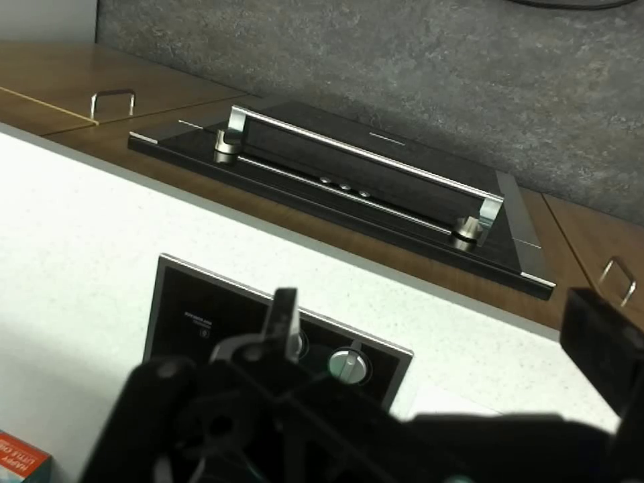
Check if the spot at column 21, row 304 is closer to camera than the oven handle located at column 371, row 154. Write 1 for yes and 0 for no.
1
Check if the spot at column 192, row 326 is closer to camera than the spot at column 541, row 33. Write 1 for yes and 0 for no.
1
Check if the spot at column 410, row 39 is closer to camera than the spot at column 125, row 110. Write 1 for yes and 0 for no.
0
Check if the spot at column 166, row 153 is closer to camera than the spot at column 533, row 317. Write 1 for yes and 0 for no.
0
